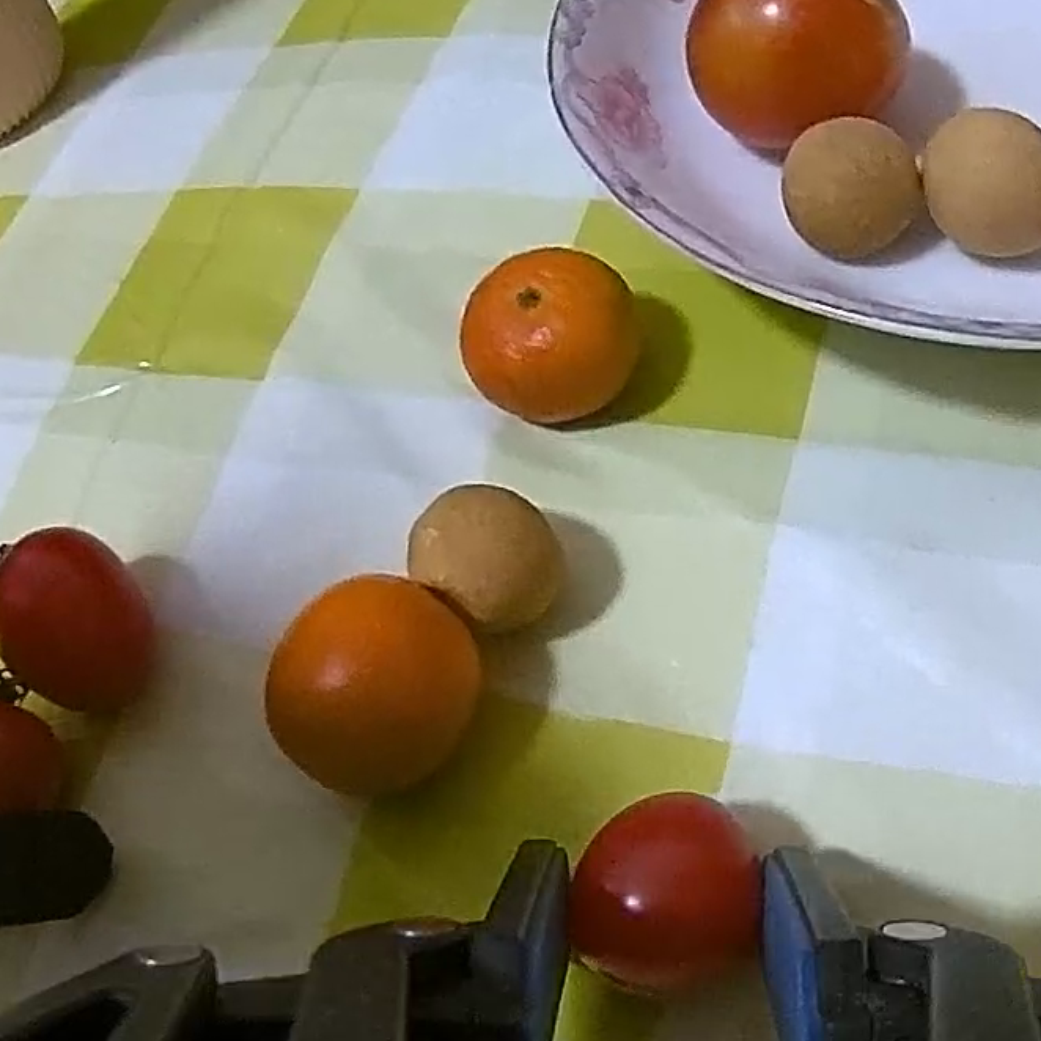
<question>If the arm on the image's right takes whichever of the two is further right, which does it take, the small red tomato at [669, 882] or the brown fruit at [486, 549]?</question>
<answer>the small red tomato</answer>
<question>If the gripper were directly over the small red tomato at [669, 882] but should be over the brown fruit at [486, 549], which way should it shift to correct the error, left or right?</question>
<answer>left</answer>
